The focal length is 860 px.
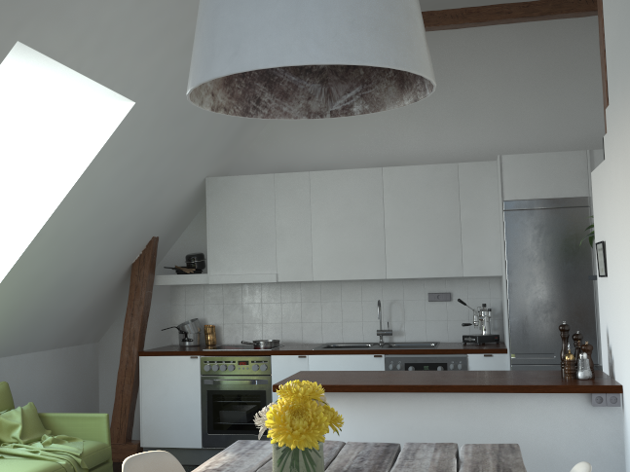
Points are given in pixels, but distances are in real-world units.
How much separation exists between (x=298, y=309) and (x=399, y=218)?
1279 millimetres

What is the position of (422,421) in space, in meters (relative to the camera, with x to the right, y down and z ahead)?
(0.53, 0.92, 4.35)

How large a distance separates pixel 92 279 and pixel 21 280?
1.07m

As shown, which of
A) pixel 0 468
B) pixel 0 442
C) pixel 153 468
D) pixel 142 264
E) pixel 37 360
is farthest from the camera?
pixel 142 264

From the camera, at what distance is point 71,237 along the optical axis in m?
5.86

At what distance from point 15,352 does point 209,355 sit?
4.95 feet

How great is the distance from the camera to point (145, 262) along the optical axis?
7.20 meters

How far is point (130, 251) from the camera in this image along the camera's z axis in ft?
23.0

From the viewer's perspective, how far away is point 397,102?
2.64 m

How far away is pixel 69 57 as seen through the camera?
4.36 metres

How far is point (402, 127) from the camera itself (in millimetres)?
7489

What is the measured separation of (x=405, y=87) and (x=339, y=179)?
14.7 feet

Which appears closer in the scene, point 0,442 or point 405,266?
point 0,442

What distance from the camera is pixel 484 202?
271 inches

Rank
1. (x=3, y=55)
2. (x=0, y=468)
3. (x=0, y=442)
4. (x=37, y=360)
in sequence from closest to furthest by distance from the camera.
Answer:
(x=3, y=55), (x=0, y=468), (x=0, y=442), (x=37, y=360)

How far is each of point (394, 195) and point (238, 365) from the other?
6.09 ft

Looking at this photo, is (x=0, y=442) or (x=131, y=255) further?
(x=131, y=255)

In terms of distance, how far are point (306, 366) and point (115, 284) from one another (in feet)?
5.86

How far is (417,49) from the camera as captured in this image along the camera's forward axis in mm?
2245

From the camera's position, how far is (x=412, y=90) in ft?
8.46

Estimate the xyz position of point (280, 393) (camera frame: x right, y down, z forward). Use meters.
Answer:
(-0.10, 0.44, 2.43)

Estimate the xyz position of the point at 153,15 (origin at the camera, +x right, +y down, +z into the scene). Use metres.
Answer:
(-0.91, -1.24, 4.77)

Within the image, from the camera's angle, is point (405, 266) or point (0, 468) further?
point (405, 266)
